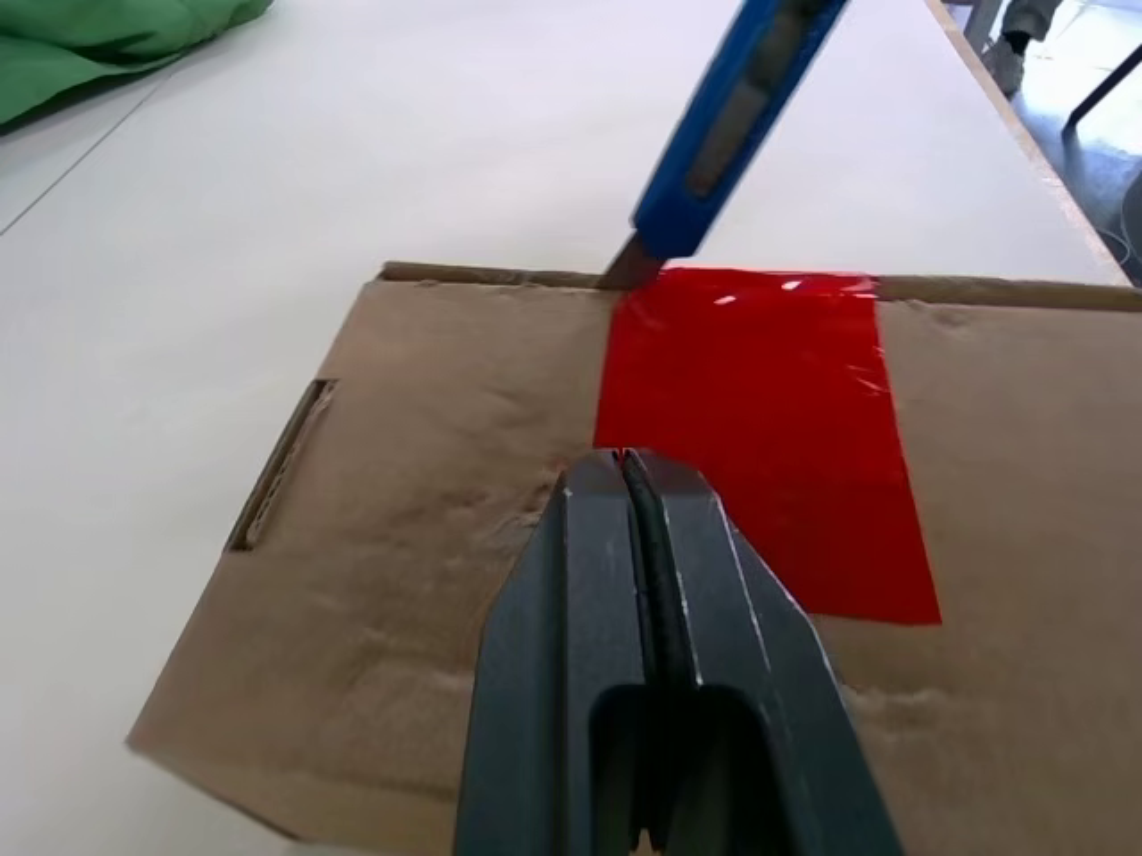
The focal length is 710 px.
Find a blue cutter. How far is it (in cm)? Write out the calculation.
Position in the image: (732, 125)
Edge pixels: (681, 121), (749, 158)
Span in pixels = sqrt((749 - 681)^2 + (158 - 121)^2) = 77 px
Real span: about 1.3 cm
Distance = focal length * real span / span in pixels = 710 * 1.3 / 77 = 12.0 cm
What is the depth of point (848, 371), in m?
0.121
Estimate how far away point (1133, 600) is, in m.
0.095
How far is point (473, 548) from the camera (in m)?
0.106
